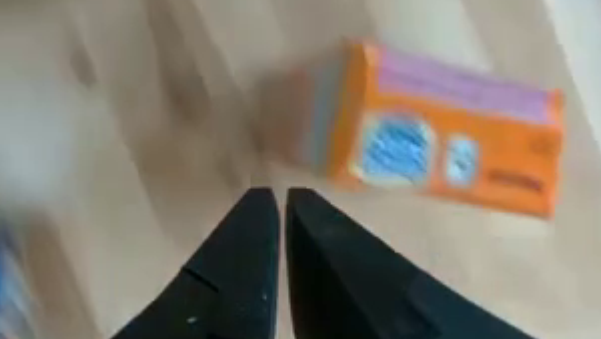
Operator: How far away from the viewer does pixel (353, 25) sit?
Robot: Its depth is about 31.8 cm.
Operator: At what distance from the camera does pixel (51, 89) appear?
Robot: Somewhere near 28.8 cm.
Operator: How far from pixel (371, 323) is pixel (247, 57)?
Robot: The distance is about 25.1 cm.
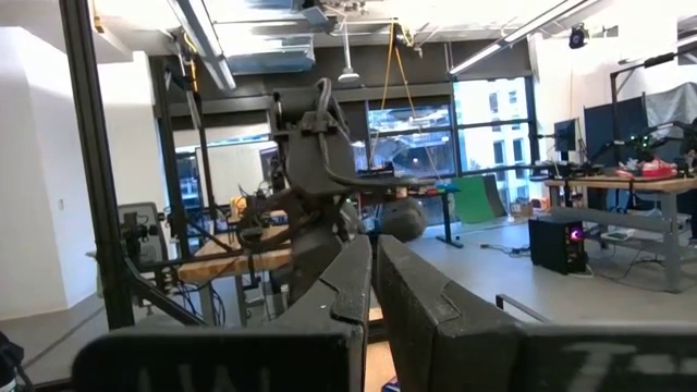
Operator: How far away from the viewer does pixel (428, 130) sit?
Robot: Its depth is about 501.3 cm.
Operator: At what distance from the camera does pixel (391, 279) appear?
Robot: Somewhere near 8.6 cm.
Operator: How far from pixel (428, 130) is pixel (378, 105)?
Robot: The distance is about 78.3 cm.
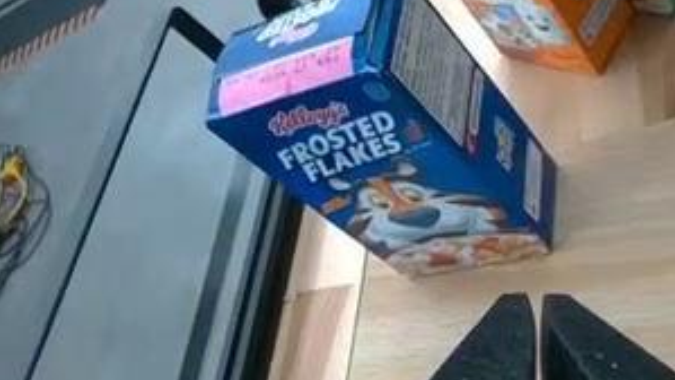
Operator: How far away from the viewer does pixel (77, 96) sit?
Robot: Its depth is about 304.9 cm.
Operator: At what distance from the camera does pixel (633, 288) appear?
Robot: Somewhere near 25.1 cm.
Operator: How far from pixel (610, 116) is pixel (457, 157)?
Robot: The distance is about 15.0 cm.
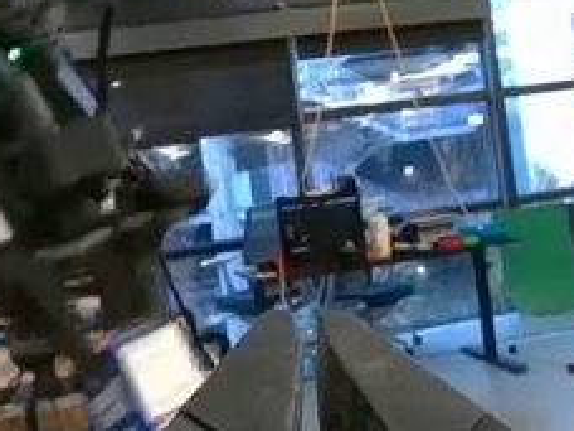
Operator: How far away from the viewer does pixel (514, 291) sit?
Robot: Its depth is about 499.0 cm.
Operator: At what distance from the camera does pixel (514, 313) appear?
Robot: Somewhere near 510.1 cm.
Operator: How far from pixel (343, 253) is pixel (514, 291)?
Robot: The distance is about 128.6 cm.
